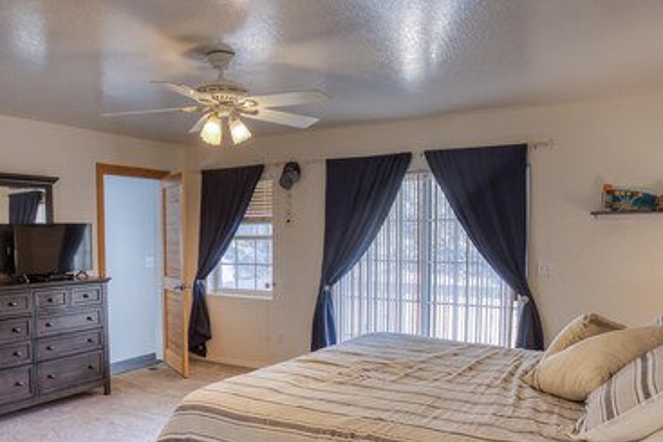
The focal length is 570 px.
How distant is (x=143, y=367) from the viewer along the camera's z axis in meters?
5.96

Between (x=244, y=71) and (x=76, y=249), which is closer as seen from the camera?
(x=244, y=71)

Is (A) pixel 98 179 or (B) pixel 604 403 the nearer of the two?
(B) pixel 604 403

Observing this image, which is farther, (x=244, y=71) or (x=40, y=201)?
(x=40, y=201)

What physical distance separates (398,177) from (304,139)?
111 cm

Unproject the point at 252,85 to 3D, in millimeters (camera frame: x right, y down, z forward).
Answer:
(-550, -904, 3905)

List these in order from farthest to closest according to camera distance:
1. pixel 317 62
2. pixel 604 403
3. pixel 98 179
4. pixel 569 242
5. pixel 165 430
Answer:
pixel 98 179
pixel 569 242
pixel 317 62
pixel 165 430
pixel 604 403

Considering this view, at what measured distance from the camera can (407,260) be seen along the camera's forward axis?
526cm

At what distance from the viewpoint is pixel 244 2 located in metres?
2.55

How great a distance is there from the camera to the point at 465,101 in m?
4.57

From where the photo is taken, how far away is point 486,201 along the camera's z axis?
4822 mm

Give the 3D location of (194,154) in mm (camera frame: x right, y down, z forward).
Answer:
(-1570, -743, 6405)

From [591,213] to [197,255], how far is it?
154 inches

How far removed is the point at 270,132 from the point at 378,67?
91.2 inches

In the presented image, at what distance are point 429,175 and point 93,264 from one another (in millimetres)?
3329

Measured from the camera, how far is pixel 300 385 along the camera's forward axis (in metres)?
2.56

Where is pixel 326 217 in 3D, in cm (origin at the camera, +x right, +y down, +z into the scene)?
(-7, -2, 555)

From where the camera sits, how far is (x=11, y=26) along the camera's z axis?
8.92 feet

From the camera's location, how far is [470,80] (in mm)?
3929

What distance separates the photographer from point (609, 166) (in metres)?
4.50

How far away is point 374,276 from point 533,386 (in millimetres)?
2895

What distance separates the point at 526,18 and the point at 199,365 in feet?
15.6

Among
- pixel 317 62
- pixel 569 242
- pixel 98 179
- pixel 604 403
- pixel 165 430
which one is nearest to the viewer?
pixel 604 403
